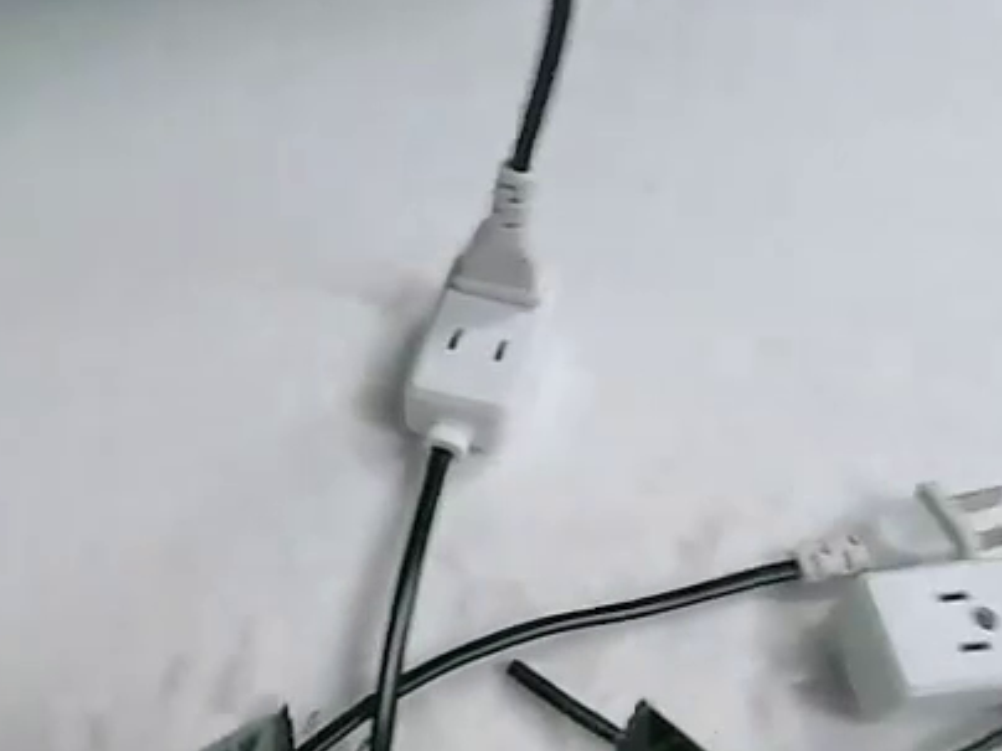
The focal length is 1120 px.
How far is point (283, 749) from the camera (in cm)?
12.0
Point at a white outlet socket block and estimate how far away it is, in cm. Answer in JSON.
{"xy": [983, 633], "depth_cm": 23.4}
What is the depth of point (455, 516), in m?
0.27
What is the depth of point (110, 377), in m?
0.29
